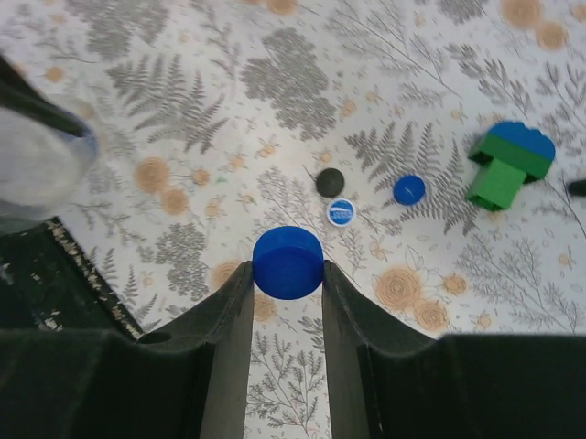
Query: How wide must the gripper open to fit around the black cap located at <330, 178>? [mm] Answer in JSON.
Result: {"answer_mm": 28}
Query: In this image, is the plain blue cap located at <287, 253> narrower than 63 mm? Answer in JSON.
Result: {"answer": true}
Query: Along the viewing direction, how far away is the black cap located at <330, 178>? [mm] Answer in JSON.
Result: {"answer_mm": 364}
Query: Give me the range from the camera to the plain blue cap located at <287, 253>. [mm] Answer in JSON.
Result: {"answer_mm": 139}
